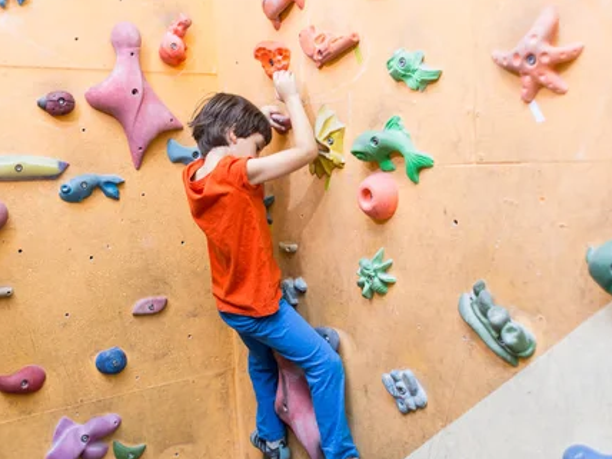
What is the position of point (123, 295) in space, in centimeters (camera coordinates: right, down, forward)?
(-63, 23, 208)

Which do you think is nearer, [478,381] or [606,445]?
[606,445]

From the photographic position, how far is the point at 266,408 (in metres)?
2.00

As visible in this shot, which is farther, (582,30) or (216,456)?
(216,456)

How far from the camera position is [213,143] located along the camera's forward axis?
171cm

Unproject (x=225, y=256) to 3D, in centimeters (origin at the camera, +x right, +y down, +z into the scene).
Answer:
(-24, 8, 177)

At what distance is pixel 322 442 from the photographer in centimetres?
176

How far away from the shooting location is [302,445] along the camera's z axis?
2.00 meters

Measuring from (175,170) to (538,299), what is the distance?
1301 mm

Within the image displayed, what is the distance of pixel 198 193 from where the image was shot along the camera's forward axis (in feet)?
5.49

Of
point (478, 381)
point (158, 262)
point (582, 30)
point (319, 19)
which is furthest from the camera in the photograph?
point (158, 262)

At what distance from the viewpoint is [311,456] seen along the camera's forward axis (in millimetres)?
1892

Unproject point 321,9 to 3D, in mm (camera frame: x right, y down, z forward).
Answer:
(41, -617, 1718)

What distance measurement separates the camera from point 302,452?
2.03 metres

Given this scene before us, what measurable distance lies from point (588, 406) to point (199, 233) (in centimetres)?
138

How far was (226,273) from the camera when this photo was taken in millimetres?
1800

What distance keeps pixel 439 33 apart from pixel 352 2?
0.32 metres

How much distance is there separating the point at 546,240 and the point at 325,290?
2.50 feet

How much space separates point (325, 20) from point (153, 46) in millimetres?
675

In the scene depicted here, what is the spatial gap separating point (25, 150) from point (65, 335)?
0.62 meters

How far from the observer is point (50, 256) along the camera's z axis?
1946 mm

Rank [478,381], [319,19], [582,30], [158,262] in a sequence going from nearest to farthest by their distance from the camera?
[582,30], [478,381], [319,19], [158,262]

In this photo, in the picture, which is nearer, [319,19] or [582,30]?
[582,30]
